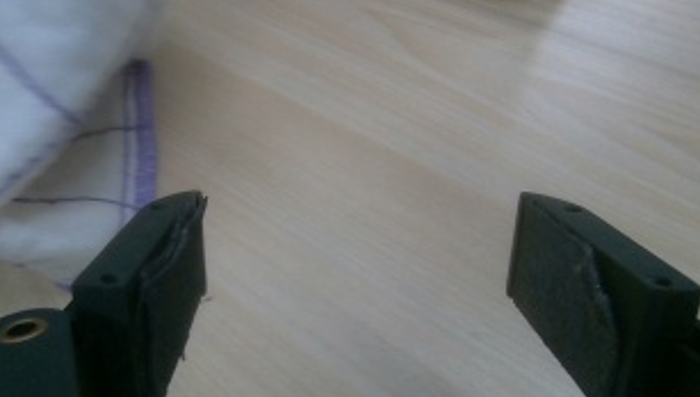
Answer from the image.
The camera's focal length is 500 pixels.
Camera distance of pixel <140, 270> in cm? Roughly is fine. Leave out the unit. 7
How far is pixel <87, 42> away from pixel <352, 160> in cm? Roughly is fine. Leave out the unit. 10
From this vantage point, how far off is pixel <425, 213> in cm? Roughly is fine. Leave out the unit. 18
